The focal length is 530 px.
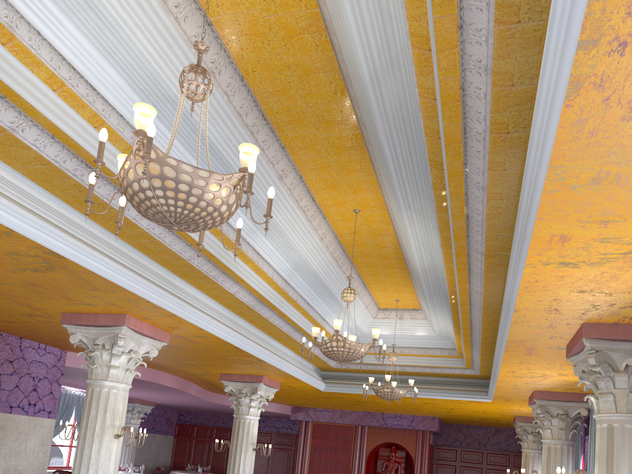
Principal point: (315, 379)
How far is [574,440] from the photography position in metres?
9.84

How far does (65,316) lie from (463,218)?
213 inches

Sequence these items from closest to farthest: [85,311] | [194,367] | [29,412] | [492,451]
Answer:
[85,311]
[29,412]
[194,367]
[492,451]

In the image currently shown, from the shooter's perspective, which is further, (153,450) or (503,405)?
(153,450)

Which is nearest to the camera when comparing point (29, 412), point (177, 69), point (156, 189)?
point (156, 189)

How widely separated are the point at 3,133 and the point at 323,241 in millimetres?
4515

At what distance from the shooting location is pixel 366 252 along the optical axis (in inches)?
333

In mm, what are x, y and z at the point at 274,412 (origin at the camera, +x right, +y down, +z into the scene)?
(-1414, 1136, 17940)

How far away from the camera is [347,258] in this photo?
8721 mm

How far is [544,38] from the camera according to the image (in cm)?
261

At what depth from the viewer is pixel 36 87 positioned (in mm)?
3743

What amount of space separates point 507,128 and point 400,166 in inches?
72.1

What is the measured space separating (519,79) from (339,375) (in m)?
10.8

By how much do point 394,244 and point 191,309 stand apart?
10.7ft

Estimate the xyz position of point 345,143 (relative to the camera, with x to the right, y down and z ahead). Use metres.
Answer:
(0.31, -2.50, 5.60)

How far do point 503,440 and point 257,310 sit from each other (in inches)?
509

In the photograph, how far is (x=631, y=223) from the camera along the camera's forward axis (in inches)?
127

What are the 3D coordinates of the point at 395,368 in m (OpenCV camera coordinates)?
(1.86, -0.26, 12.37)

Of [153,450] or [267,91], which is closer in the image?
[267,91]

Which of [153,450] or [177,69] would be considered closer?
[177,69]

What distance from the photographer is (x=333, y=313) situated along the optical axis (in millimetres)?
10306

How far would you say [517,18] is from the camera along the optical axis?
251cm

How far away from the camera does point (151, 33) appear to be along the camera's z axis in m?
3.86
